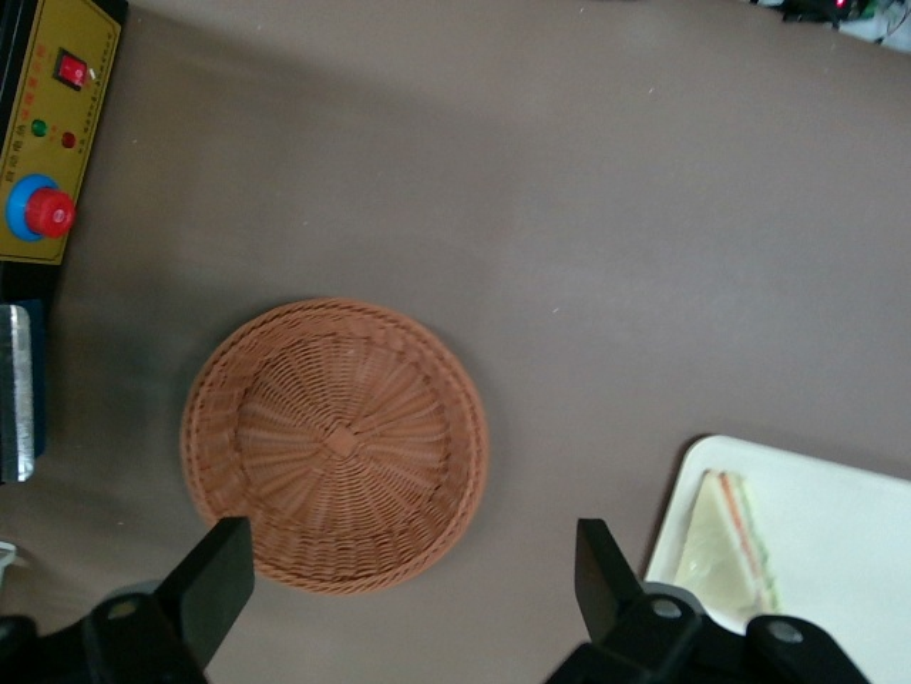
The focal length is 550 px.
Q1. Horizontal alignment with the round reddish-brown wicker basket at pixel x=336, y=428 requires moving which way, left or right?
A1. left

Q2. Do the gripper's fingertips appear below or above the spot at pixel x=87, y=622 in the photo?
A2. above

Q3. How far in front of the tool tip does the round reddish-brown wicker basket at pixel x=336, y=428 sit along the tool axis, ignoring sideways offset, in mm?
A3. roughly 394 mm

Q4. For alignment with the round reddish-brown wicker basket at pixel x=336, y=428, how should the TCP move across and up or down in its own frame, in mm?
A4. left by 111 mm, down by 95 mm

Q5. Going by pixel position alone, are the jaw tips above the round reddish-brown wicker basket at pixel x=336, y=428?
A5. no

